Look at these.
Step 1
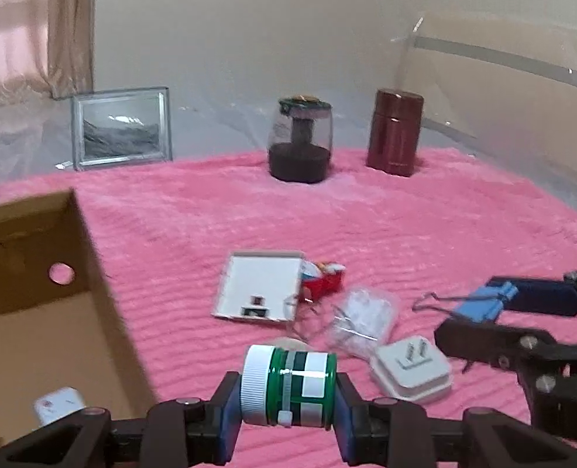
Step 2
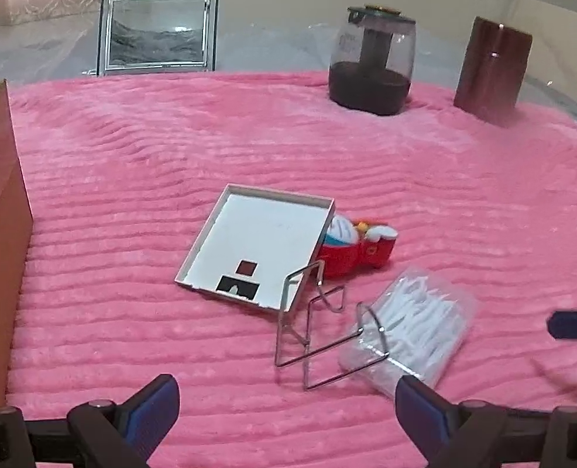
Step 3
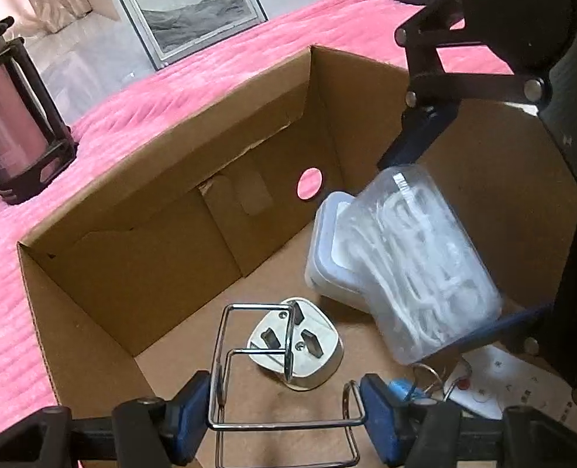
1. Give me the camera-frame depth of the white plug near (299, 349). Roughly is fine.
9 inches
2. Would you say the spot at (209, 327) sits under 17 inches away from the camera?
yes
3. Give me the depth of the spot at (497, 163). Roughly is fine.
8 inches
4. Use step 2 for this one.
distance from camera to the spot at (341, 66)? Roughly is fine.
25 inches
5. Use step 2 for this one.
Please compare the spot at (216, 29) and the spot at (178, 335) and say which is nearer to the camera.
the spot at (178, 335)
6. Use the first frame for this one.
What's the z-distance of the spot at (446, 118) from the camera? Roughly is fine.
63 inches
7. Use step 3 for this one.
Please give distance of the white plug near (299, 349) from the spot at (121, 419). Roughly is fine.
6 inches
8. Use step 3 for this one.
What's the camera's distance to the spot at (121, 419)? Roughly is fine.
3 inches
